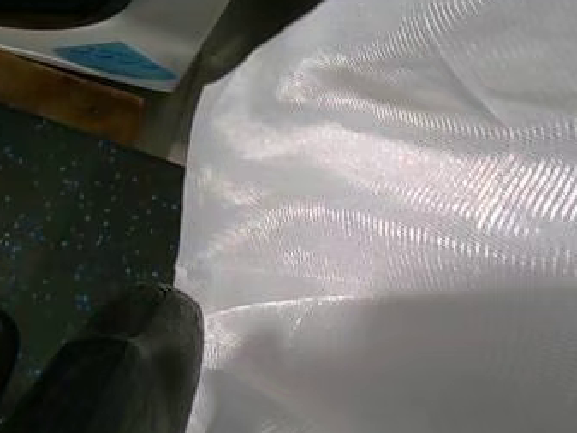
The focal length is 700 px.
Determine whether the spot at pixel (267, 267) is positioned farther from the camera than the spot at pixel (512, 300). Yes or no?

yes

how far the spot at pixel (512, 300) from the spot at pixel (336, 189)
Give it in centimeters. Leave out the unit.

9.0

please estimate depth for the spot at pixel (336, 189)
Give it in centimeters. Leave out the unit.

20.8

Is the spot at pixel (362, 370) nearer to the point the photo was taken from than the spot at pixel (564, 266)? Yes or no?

no

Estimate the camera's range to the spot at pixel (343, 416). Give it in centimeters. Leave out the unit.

15.6

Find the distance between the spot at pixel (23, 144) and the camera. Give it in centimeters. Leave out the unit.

62.1

